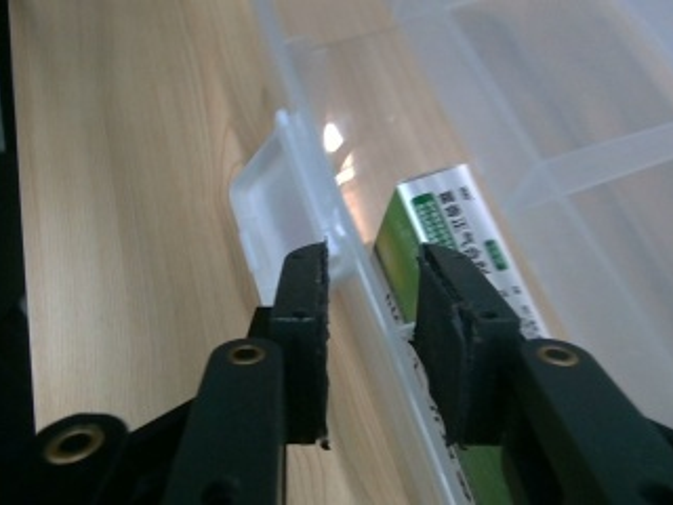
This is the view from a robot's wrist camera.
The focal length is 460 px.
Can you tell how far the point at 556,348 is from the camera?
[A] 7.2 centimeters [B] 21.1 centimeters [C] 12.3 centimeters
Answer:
[A] 7.2 centimeters
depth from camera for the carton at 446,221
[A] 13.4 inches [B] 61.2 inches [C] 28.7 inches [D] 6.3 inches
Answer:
[D] 6.3 inches
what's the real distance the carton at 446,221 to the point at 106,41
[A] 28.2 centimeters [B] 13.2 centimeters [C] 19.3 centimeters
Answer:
[A] 28.2 centimeters
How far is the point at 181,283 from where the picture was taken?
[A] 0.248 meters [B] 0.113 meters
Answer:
[A] 0.248 meters
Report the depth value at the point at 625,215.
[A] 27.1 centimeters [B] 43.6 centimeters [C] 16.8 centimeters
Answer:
[A] 27.1 centimeters
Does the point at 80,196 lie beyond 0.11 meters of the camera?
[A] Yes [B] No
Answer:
[A] Yes
